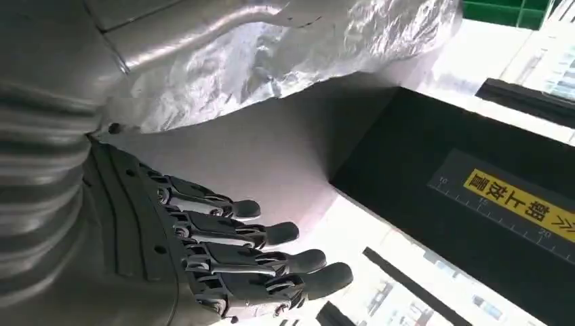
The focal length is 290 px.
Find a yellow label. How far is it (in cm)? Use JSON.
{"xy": [536, 210], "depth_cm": 25.7}
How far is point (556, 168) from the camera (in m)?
0.264
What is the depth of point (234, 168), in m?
0.222
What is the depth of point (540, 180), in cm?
26.6
